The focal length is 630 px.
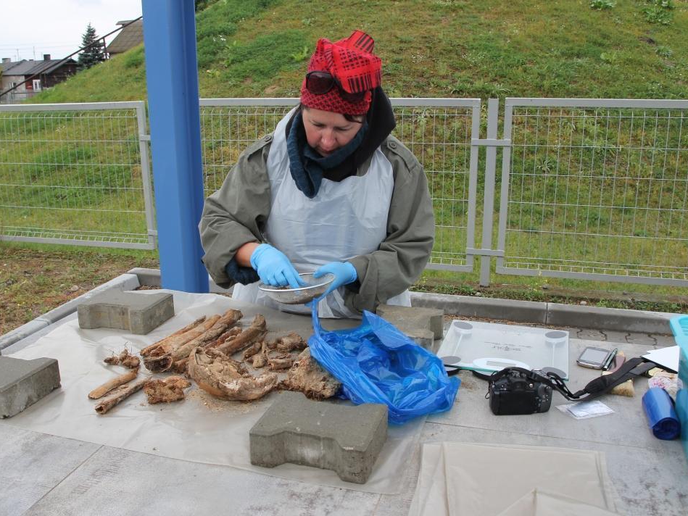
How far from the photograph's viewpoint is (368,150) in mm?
2236

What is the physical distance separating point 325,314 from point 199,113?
4.16 ft

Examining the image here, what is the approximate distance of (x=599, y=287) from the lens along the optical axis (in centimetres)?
520

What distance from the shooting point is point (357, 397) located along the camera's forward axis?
69.8 inches

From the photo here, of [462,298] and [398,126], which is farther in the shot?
[398,126]

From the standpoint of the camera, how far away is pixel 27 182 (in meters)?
6.35

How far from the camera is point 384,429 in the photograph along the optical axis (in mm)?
1610

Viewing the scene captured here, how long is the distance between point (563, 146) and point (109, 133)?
4.38 meters

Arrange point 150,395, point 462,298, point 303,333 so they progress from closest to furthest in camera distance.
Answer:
point 150,395, point 303,333, point 462,298

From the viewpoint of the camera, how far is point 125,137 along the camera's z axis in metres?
6.32

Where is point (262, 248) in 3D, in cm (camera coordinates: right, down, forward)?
(-28, -3, 214)

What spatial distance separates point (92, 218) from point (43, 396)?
4.45 metres

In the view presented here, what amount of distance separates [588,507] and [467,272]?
3.97 meters

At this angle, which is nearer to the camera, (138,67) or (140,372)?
(140,372)

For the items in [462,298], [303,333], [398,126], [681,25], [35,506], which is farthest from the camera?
[681,25]

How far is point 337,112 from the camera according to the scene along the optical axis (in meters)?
2.06

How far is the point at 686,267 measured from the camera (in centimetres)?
472

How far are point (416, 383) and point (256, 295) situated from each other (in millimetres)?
1043

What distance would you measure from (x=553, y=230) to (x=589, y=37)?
7142 millimetres

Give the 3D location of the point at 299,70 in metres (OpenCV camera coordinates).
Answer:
(-0.77, -3.19, 10.70)

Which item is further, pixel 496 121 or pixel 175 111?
pixel 496 121

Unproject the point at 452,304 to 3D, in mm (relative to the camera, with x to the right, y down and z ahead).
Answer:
(805, 343, 4670)

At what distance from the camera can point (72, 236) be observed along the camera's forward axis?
6177mm
